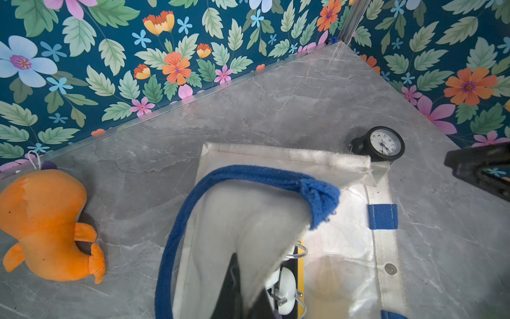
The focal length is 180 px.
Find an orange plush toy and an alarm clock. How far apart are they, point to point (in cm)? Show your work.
Orange plush toy: pixel (43, 201), depth: about 30.6 cm
Alarm clock: pixel (381, 144), depth: about 39.8 cm
Difference in the image plane: about 66.3 cm
Depth difference = 39.8 - 30.6 = 9.2 cm
Distance = sqrt(difference in the image plane^2 + depth difference^2) = sqrt(66.3^2 + 9.2^2) = 66.9 cm
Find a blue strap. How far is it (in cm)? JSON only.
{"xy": [383, 214], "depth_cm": 30.7}
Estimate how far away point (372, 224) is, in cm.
30.5
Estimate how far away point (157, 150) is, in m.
0.44
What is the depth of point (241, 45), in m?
0.49
